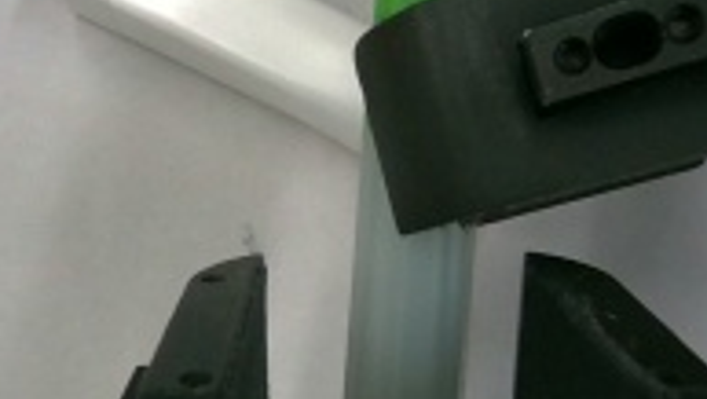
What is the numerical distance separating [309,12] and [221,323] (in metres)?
0.085

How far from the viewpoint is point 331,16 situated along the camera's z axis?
0.508 feet

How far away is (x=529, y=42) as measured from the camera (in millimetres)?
79

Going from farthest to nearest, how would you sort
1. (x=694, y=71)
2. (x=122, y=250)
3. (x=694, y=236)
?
1. (x=694, y=236)
2. (x=122, y=250)
3. (x=694, y=71)

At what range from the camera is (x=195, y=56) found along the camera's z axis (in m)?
0.158

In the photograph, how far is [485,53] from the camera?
0.269 feet

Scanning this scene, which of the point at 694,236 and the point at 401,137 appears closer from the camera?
the point at 401,137

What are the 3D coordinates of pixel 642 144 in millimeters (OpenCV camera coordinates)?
(28, -5, 79)

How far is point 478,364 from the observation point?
0.170 meters

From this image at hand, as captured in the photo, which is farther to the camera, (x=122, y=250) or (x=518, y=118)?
(x=122, y=250)

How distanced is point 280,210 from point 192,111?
28 millimetres

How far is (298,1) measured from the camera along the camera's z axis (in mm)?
154

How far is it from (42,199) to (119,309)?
27 mm

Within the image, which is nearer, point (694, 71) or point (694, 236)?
point (694, 71)

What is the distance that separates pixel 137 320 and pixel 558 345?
9.9cm

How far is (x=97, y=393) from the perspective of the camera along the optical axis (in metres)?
0.156

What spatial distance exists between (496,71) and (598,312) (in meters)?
0.027

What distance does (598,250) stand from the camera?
0.179 metres

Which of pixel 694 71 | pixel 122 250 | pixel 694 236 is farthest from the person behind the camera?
pixel 694 236

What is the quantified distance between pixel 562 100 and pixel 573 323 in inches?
0.93

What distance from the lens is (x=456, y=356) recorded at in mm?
96

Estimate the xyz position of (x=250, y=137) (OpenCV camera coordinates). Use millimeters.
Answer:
(-22, -13, 170)

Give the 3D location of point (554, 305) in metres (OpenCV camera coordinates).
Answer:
(0.023, 0.012, 0.089)
